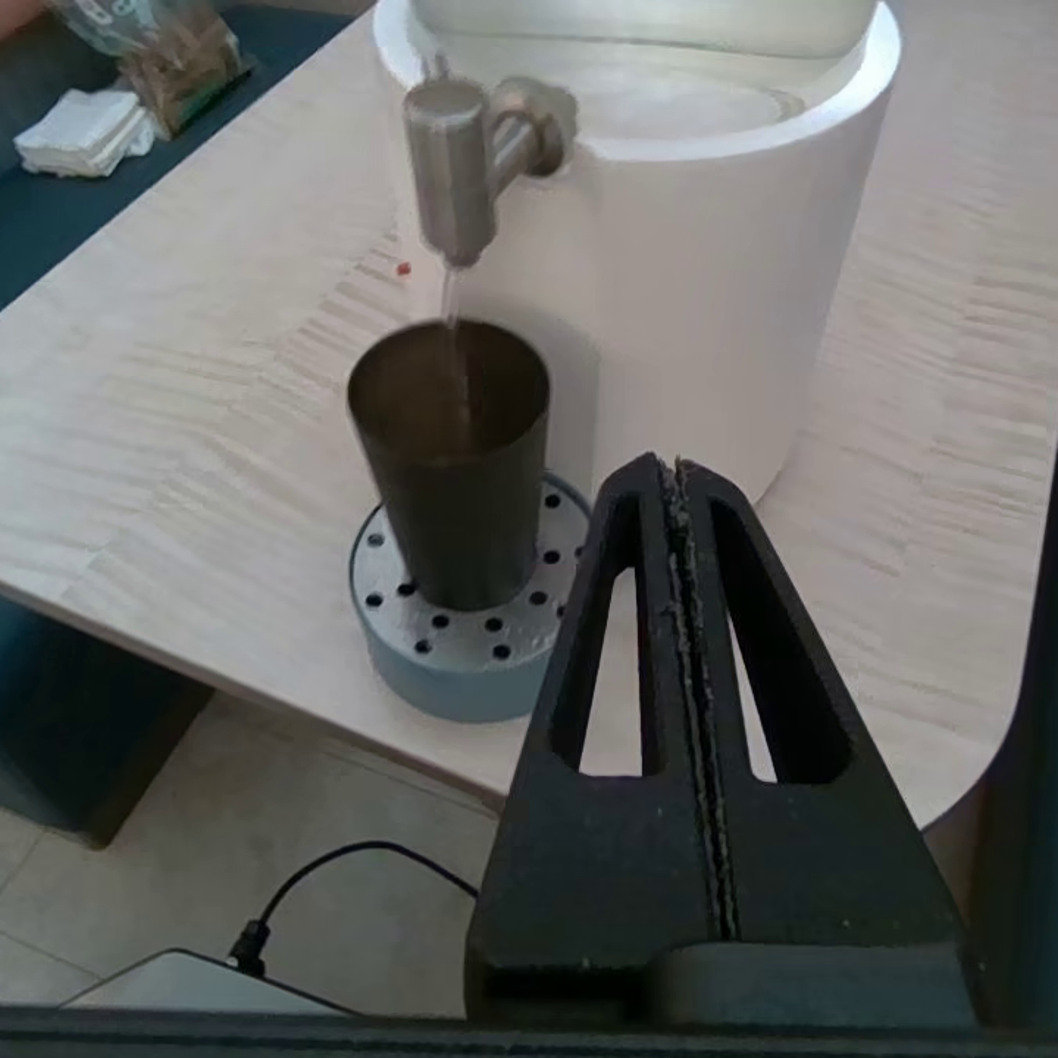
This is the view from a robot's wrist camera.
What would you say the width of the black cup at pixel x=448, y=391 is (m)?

roughly 0.066 metres

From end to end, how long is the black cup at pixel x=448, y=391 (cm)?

I'd guess 12.2 centimetres.

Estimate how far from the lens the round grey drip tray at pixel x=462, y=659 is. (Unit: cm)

Depth: 41.7 centimetres.

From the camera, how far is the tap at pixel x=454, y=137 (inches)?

It's roughly 10.9 inches from the lens.

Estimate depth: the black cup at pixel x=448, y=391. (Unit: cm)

Around 39.5 centimetres.

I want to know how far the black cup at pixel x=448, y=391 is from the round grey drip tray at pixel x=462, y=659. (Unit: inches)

4.6 inches

